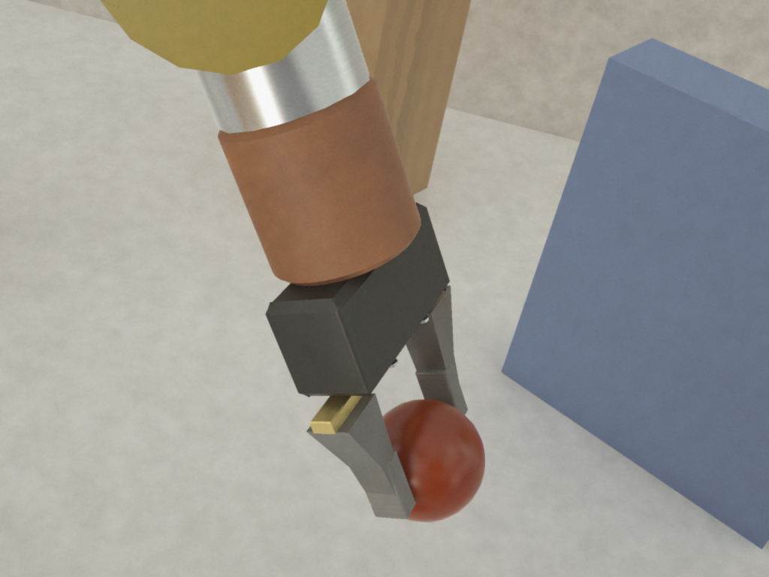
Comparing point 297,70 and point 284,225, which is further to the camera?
point 284,225

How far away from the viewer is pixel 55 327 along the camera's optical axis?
229.9cm

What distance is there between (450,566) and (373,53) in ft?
4.456

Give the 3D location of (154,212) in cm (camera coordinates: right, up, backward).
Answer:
(-69.1, 22.9, -274.6)

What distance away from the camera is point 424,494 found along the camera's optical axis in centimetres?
40.2

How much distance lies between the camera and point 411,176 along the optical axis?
9.778 ft

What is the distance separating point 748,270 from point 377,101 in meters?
1.698

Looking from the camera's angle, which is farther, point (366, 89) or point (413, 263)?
point (413, 263)

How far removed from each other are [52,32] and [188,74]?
0.576 m

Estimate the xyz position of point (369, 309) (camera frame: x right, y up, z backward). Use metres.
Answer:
(-0.006, -0.008, -0.359)

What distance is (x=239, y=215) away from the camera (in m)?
2.808

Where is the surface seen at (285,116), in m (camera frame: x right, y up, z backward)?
(-0.035, 0.061, -0.325)

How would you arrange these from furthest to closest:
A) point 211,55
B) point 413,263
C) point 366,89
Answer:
point 413,263
point 366,89
point 211,55

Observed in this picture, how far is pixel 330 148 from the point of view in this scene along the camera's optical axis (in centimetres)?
33.1

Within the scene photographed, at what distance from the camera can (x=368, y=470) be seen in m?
0.384

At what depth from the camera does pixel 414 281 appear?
39.2 centimetres

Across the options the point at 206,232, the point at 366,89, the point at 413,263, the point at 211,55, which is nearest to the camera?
the point at 211,55

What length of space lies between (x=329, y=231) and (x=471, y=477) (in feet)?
0.454

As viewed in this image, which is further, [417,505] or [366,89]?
[417,505]

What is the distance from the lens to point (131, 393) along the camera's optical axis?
7.121 feet

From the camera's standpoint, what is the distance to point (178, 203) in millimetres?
2803

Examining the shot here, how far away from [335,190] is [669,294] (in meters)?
1.797

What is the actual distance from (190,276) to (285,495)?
2.591 ft
